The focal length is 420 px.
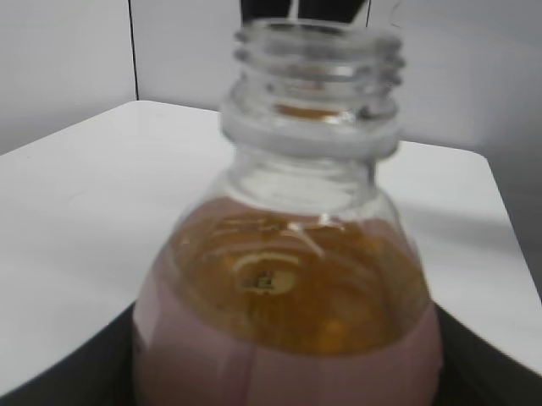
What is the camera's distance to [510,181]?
623 millimetres

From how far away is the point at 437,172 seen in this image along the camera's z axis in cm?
53.4

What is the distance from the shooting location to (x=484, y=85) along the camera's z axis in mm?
584

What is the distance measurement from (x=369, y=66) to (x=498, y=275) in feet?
1.228

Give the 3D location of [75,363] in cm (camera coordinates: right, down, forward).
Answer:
(-3.5, 3.1, 7.6)

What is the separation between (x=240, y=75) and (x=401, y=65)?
25.1cm

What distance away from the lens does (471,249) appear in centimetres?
38.4

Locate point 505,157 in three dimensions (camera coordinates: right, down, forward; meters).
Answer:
(0.341, -0.046, 0.613)

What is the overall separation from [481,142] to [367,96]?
17.9 centimetres

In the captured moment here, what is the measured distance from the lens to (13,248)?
34.6 cm

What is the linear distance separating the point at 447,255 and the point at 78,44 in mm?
582

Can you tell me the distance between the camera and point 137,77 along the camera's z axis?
0.746 meters

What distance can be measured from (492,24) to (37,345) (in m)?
0.611

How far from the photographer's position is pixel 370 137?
0.619 m

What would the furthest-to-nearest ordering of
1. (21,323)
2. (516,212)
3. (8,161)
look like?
(516,212)
(8,161)
(21,323)

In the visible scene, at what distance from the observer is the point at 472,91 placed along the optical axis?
0.593 meters

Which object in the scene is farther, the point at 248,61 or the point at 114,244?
the point at 248,61

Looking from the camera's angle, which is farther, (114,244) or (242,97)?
(242,97)

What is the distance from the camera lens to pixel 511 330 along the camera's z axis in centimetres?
29.7

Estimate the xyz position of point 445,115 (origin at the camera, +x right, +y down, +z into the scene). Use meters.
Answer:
(0.257, -0.108, 0.615)

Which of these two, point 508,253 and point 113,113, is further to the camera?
point 113,113

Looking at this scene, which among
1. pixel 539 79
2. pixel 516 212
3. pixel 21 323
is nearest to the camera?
pixel 21 323

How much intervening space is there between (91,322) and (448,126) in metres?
0.542
